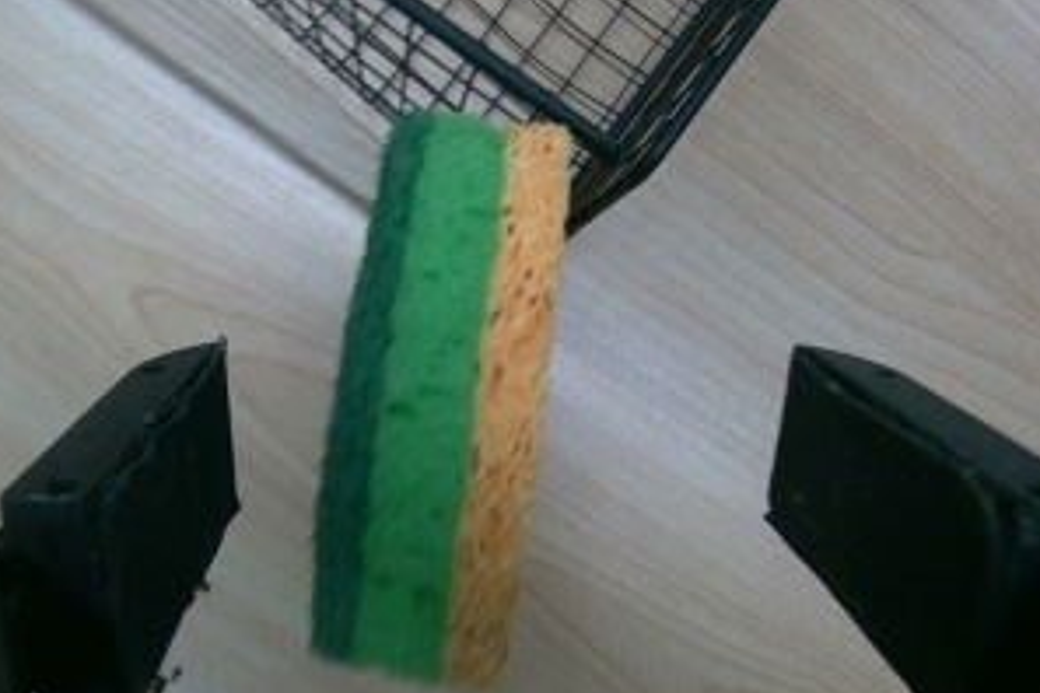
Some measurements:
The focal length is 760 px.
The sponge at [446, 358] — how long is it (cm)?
Roughly 7.5 centimetres

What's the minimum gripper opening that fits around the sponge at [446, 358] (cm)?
Roughly 2.6 centimetres

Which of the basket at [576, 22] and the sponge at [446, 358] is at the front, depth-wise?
The sponge

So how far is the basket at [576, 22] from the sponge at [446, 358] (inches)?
Roughly 5.7 inches

